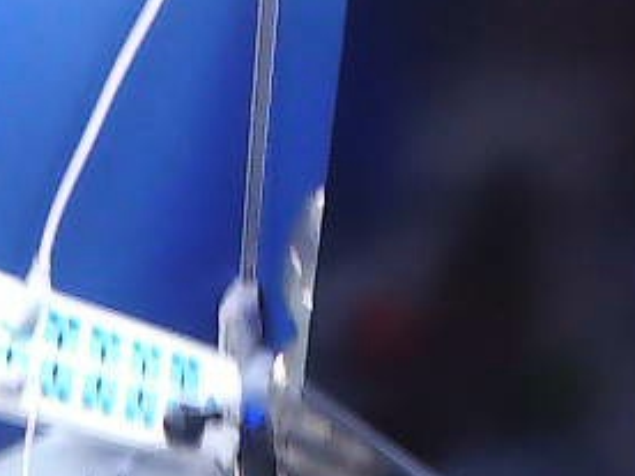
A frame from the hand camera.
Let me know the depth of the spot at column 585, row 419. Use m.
Roughly 0.585 m from the viewpoint.

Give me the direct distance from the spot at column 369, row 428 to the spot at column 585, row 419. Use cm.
17.1 cm or so.

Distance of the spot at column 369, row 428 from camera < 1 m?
Yep.

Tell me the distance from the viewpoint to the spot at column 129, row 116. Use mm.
The camera is 805 mm from the spot at column 129, row 116.

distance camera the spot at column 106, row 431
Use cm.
The camera is 79.6 cm from the spot at column 106, row 431.

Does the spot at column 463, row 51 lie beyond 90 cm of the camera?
Nope.

